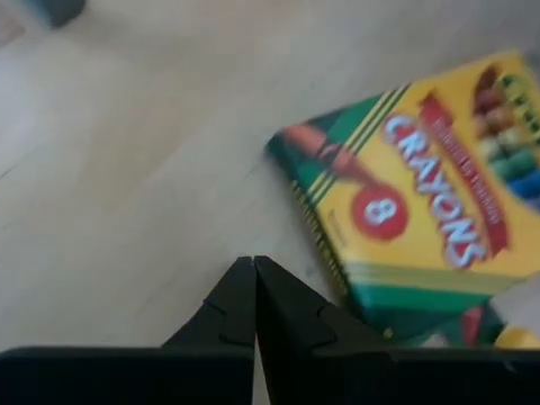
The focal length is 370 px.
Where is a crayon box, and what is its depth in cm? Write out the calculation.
Location: (432, 197)
Edge pixels: (402, 88), (494, 339)
Apparent size = √((494 − 402)² + (339 − 88)²) = 267 px
True size ≈ 7.7 cm
Depth = focal length × true size ÷ apparent size = 370 × 7.7 ÷ 267 = 10.7 cm
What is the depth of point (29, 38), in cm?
10.8
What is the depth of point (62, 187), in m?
0.100
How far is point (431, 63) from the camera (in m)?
0.123
